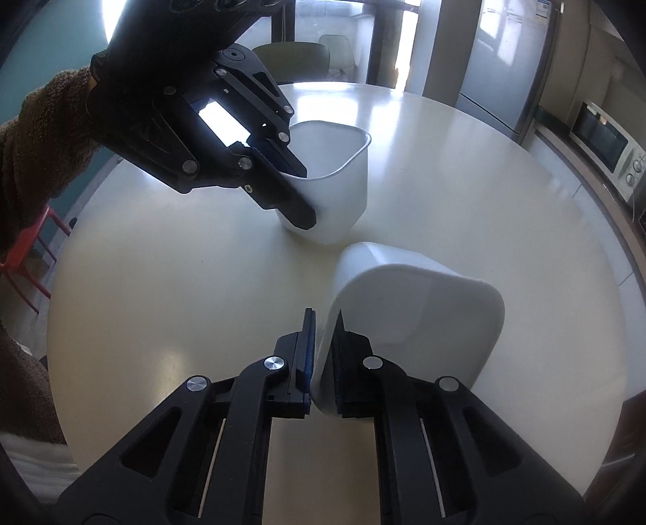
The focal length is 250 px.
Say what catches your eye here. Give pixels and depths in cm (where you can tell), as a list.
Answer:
- chair (299, 57): 103.6 cm
- fridge (509, 61)
- red stool (19, 249)

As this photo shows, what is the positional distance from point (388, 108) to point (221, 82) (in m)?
0.33

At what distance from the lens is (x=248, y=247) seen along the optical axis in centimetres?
16.3

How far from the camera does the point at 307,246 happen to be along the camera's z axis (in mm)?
167

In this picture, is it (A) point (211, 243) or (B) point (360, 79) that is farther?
(B) point (360, 79)

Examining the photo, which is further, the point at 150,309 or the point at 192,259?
the point at 192,259

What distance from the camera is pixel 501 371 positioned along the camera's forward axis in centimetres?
11.6

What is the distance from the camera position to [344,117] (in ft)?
1.01

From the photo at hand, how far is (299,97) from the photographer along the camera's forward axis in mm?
363

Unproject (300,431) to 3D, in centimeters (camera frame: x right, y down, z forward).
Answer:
(-1.1, 8.8, 10.1)

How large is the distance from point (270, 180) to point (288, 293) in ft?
0.22

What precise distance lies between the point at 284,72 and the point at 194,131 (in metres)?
1.41

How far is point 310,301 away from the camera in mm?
144

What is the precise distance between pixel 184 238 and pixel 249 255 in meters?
0.06

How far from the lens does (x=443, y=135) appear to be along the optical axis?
12.31 inches

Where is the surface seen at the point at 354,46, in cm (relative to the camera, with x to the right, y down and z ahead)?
(28.8, -182.9, 159.6)

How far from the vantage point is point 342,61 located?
1718 mm
